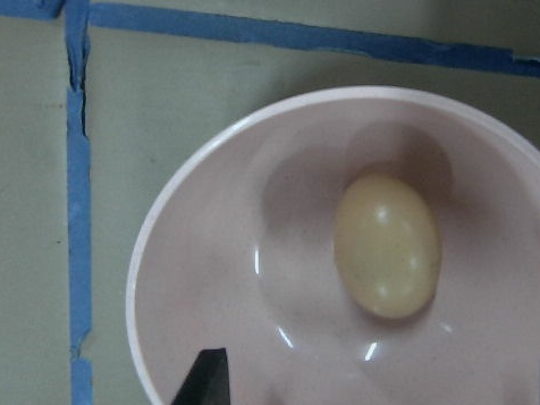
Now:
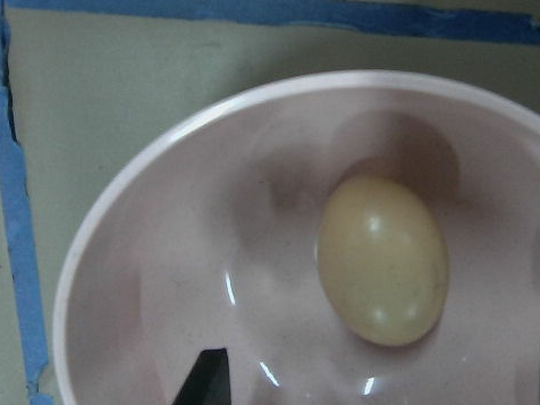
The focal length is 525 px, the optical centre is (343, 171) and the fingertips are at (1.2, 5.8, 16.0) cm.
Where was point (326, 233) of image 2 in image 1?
[340, 221]
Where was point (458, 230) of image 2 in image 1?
[450, 226]
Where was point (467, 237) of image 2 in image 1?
[457, 232]
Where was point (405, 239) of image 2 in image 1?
[406, 228]
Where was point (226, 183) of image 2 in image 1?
[259, 176]
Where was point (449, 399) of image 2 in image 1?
[438, 369]
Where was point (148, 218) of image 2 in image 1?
[198, 203]
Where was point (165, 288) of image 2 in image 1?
[205, 263]
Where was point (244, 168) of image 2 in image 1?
[274, 165]
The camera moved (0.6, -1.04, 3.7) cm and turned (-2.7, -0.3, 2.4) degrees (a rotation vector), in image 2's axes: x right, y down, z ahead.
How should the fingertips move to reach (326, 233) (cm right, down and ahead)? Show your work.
In image 1: (340, 221)
Lens distortion: small
Corrected for the turn = (340, 221) rotated by (2.7, 0.3, -2.4) degrees = (344, 196)
Parallax in y = 196 - 233 = -37 px
Pixels from centre = 196 - 171 = 25 px
Depth = (focal length * move down - pixels from centre * move ahead) / parallax = (525 * (-1.04) - 25 * 3.7) / (-37) = (-546 - 92.5) / (-37) = -638.5 / (-37) = 17.3 cm
Right of the camera = (x - centre x) * depth / focal length = (326 - 343) * 17.3 / 525 = -0.6 cm
Down from the camera = (y - centre y) * depth / focal length = (233 - 171) * 17.3 / 525 = 2.0 cm
From the fingertips = (right, down, depth) - fingertips = (-0.6, 2.0, 17.3) - (1.2, 5.8, 16.0) = (-1.8, -3.8, 1.3) cm
Between the fingers? no
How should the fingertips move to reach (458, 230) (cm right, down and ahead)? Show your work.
In image 1: (450, 226)
Lens distortion: small
Corrected for the turn = (450, 226) rotated by (2.7, 0.3, -2.4) degrees = (454, 197)
Parallax in y = 197 - 230 = -33 px
Pixels from centre = 197 - 171 = 26 px
Depth = (focal length * move down - pixels from centre * move ahead) / parallax = (525 * (-1.04) - 26 * 3.7) / (-33) = (-546 - 96.2) / (-33) = -642.2 / (-33) = 19.5 cm
Right of the camera = (x - centre x) * depth / focal length = (458 - 343) * 19.5 / 525 = 4.3 cm
Down from the camera = (y - centre y) * depth / focal length = (230 - 171) * 19.5 / 525 = 2.2 cm
From the fingertips = (right, down, depth) - fingertips = (4.3, 2.2, 19.5) - (1.2, 5.8, 16.0) = (3.1, -3.6, 3.5) cm
Between the fingers? no
